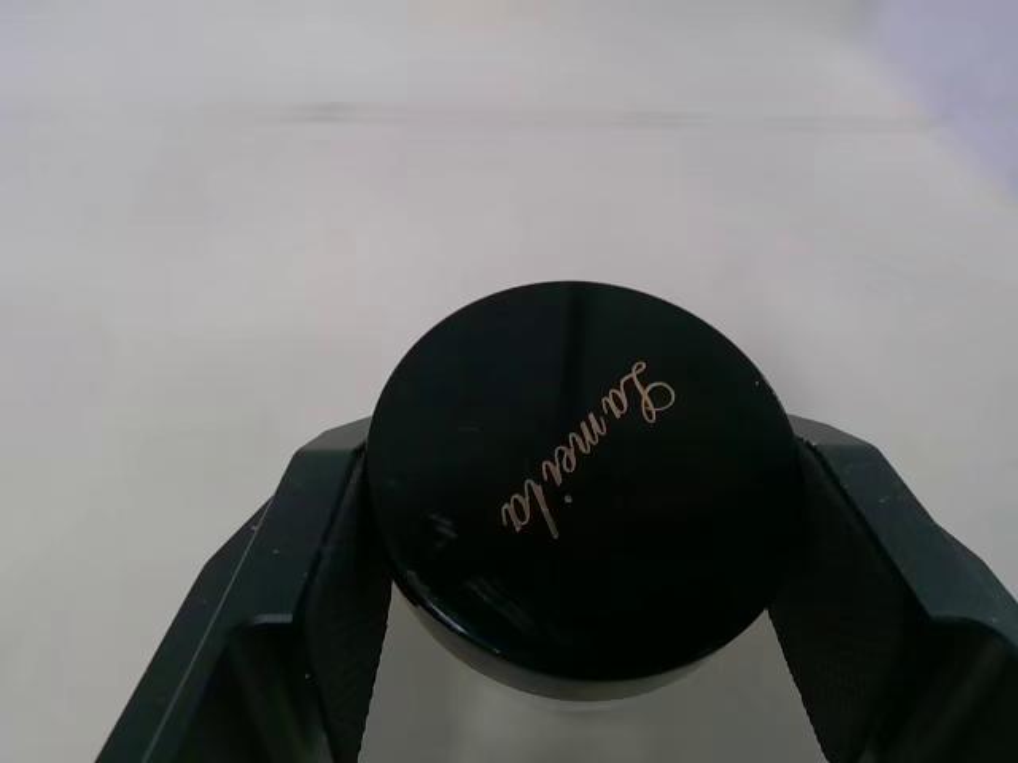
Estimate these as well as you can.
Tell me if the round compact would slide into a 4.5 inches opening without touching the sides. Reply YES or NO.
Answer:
YES.
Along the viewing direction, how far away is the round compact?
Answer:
~2.8 inches.
